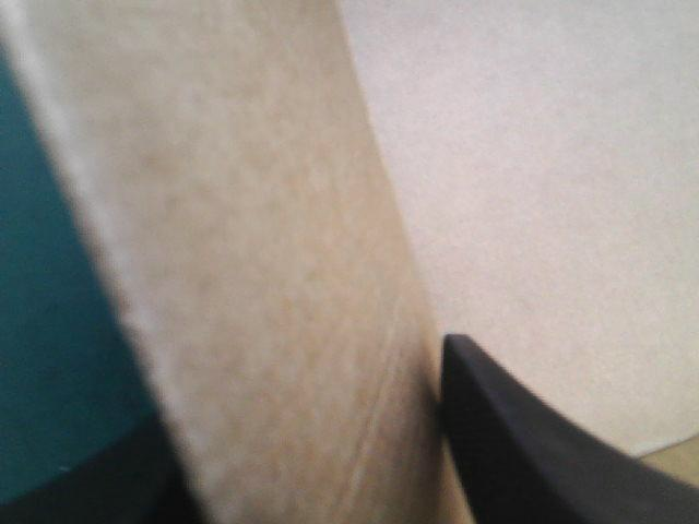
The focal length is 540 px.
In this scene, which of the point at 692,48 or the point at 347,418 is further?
the point at 692,48

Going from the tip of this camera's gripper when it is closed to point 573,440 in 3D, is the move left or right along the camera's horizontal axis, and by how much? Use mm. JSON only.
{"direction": "right", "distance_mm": 30}

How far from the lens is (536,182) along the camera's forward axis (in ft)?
0.53

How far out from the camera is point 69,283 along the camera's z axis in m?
0.15

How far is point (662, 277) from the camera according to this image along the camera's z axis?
0.564 ft

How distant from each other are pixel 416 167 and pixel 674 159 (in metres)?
0.08

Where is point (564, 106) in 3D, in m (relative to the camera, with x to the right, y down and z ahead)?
(0.063, -0.037, 0.157)

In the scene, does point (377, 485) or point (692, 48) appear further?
point (692, 48)

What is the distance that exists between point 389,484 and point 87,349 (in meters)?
0.10

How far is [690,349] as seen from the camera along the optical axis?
0.18 m

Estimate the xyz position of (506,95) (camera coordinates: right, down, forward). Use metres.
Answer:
(0.046, -0.040, 0.154)

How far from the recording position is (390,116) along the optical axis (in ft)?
0.49

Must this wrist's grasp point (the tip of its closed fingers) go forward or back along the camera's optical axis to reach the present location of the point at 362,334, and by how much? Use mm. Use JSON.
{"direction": "back", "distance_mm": 27}

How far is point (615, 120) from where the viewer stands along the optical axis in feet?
0.52

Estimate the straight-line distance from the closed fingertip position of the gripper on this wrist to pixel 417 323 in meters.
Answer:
0.03

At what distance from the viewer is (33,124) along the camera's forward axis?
137 mm

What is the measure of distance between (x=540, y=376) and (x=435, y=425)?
67 millimetres

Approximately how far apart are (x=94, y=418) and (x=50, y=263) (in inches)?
1.81

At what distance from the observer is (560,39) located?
153 mm

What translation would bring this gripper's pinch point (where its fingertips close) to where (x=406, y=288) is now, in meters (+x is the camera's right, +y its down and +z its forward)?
(0.014, -0.018, 0.015)

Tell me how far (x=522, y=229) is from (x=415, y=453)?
8.3cm

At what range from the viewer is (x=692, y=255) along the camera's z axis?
6.77 inches

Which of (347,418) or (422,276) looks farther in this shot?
(422,276)

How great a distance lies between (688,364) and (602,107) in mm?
91

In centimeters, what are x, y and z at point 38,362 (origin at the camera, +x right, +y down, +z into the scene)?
(-8.3, 3.5, 14.9)
